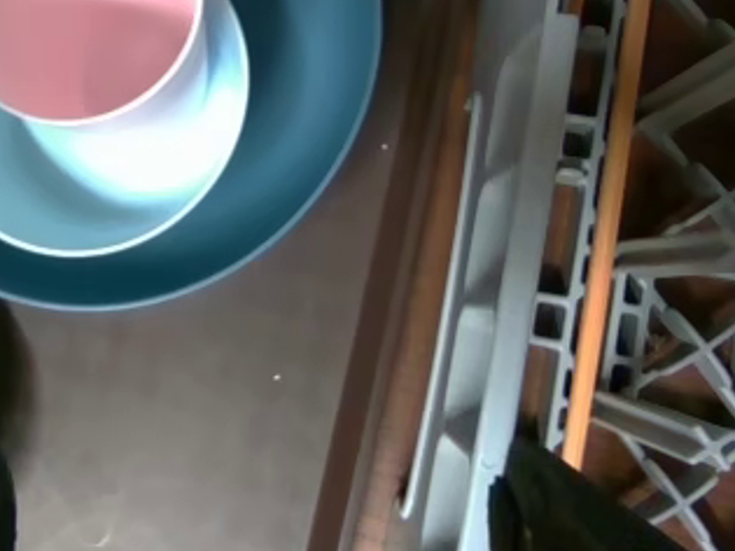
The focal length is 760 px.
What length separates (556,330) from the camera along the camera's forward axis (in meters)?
0.289

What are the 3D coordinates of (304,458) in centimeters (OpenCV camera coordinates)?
(-2.5, 7.0, 29.7)

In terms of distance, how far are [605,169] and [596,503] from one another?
0.726ft

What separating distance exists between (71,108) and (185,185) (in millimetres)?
67

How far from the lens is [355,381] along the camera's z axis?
29.6 centimetres

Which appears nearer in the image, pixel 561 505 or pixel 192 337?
pixel 561 505

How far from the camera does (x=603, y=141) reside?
28.9 cm

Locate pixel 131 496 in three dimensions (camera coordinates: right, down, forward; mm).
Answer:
(-93, 87, 293)

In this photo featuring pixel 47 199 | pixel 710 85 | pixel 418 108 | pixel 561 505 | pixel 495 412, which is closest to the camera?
pixel 561 505

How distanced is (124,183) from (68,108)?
0.085 metres

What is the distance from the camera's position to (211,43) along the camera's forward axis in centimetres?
25.0

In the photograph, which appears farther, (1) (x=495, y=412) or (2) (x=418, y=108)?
(2) (x=418, y=108)

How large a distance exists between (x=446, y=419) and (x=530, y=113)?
0.096m

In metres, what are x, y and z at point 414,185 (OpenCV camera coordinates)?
(0.017, -0.035, 0.301)

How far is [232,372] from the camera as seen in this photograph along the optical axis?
0.972 feet

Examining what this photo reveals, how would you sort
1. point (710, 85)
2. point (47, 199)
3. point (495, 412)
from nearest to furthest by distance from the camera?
1. point (495, 412)
2. point (710, 85)
3. point (47, 199)

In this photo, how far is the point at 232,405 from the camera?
0.296m

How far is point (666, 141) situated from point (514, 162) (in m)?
0.101

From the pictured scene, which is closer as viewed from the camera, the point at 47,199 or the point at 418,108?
the point at 47,199

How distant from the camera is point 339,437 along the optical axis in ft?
0.966

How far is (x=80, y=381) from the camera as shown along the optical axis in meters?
0.294

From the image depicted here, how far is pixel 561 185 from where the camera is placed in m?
0.293

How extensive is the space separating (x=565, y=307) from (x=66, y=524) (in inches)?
8.22
